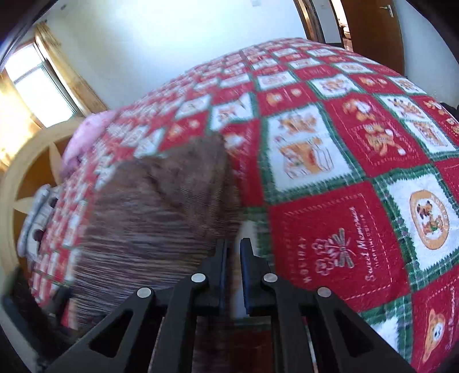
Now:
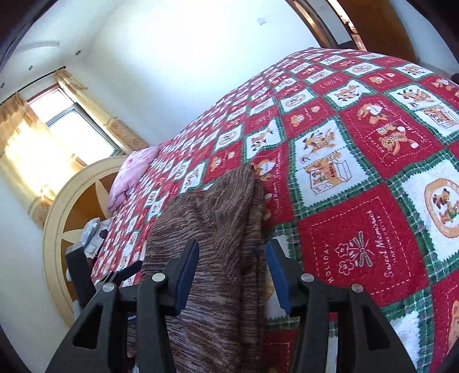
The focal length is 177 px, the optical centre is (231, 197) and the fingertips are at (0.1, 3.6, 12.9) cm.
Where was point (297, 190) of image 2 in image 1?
[268, 170]
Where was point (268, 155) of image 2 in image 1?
[236, 128]
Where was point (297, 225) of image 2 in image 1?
[267, 211]
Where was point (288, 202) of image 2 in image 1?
[257, 182]
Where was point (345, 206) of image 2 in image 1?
[325, 198]
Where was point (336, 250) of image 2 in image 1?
[312, 246]
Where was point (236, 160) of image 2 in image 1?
[198, 129]
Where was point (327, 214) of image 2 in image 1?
[303, 203]
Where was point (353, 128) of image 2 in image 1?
[338, 119]
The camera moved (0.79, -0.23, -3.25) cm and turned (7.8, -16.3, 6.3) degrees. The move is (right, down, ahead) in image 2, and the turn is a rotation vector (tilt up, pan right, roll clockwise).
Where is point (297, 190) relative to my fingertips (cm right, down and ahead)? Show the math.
Same point in image 1: (268, 170)
Lens distortion: too large to triangulate
Estimated depth: about 19.1 cm
Right of the camera: about 7.4 cm
Down from the camera: about -0.8 cm
Offset = (right, down, depth) - fingertips = (7.4, -0.8, 19.1) - (0.1, 3.6, 12.9) = (7.3, -4.4, 6.2) cm
If I closed now, would that point be between the fingertips? no
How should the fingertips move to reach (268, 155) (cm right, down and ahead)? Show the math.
Same point in image 1: (236, 128)
Lens distortion: too large to triangulate
Estimated depth: about 27.6 cm
Right of the camera: about 5.9 cm
Down from the camera: about -6.7 cm
Offset = (right, down, depth) - fingertips = (5.9, -6.7, 27.6) - (0.1, 3.6, 12.9) = (5.8, -10.3, 14.7) cm
If I closed now, would that point be between the fingertips? no
